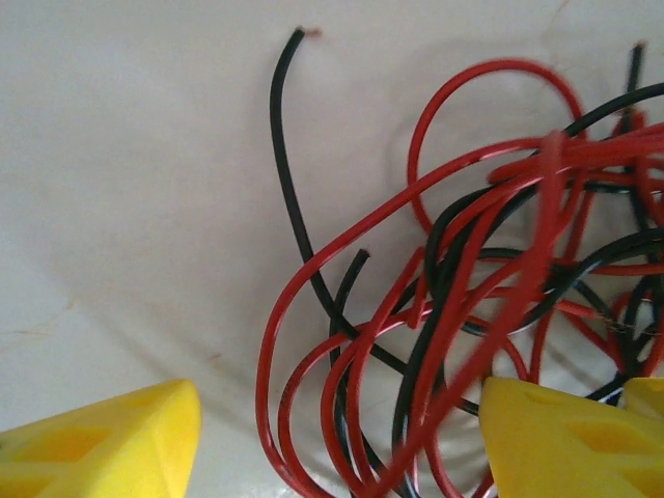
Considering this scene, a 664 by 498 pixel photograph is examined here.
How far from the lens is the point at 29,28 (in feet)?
0.356

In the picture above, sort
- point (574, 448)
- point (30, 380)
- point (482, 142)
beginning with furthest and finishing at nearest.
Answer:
1. point (482, 142)
2. point (30, 380)
3. point (574, 448)

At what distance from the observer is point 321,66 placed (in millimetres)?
122

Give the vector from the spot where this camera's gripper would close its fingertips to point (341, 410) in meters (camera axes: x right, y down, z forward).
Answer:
(0.001, 0.012, 0.024)

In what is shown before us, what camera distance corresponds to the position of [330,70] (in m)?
0.122

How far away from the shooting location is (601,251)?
0.396 ft

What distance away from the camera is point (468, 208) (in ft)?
0.363

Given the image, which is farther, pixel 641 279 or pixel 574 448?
pixel 641 279

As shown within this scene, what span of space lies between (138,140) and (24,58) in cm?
3.6

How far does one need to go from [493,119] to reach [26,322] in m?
0.149

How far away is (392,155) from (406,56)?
31 mm

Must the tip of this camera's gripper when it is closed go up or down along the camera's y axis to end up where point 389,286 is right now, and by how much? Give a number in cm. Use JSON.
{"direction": "up", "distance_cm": 2.3}

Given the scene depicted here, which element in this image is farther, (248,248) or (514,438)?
(248,248)

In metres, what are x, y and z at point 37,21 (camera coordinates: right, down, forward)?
(-0.079, -0.061, 0.109)

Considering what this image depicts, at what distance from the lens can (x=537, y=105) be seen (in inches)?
5.25

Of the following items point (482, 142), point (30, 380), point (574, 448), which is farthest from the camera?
point (482, 142)

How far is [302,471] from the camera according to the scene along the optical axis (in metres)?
0.116

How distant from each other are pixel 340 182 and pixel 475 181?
0.143 ft

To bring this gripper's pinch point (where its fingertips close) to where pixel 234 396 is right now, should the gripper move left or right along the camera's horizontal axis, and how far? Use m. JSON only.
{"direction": "left", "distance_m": 0.030}

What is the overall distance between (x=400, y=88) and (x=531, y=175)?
0.156 ft

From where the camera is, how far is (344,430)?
11.8cm

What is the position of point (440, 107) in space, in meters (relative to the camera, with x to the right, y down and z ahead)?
(0.034, -0.044, 0.128)

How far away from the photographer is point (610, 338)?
13.5cm

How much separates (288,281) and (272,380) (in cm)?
2.9

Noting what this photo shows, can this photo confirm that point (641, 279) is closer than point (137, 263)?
No

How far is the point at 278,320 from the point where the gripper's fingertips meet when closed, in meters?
0.031

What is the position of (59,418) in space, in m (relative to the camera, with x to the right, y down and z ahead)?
(-0.049, 0.031, 0.073)
